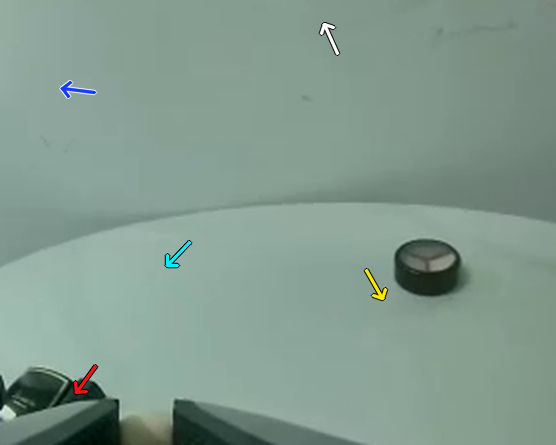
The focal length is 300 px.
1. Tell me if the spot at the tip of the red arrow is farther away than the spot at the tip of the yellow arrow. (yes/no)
no
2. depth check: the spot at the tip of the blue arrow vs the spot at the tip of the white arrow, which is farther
the spot at the tip of the blue arrow
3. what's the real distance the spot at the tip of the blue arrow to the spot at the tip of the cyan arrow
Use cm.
approx. 39.4 cm
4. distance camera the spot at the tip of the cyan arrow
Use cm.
approx. 34.4 cm
